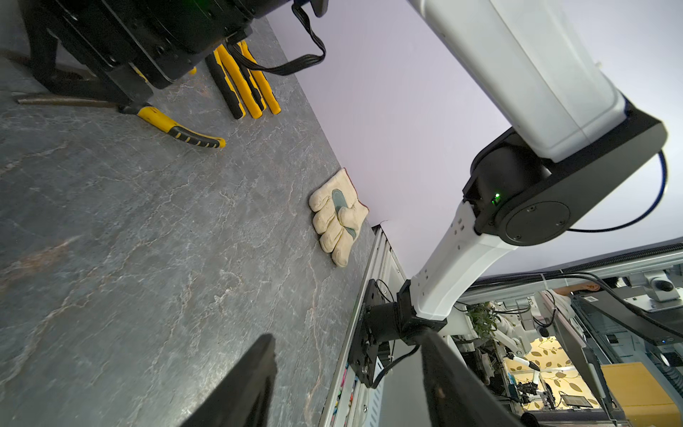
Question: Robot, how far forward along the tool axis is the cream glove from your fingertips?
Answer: around 38.4 cm

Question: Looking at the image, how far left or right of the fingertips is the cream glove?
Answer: left: 0.4 cm

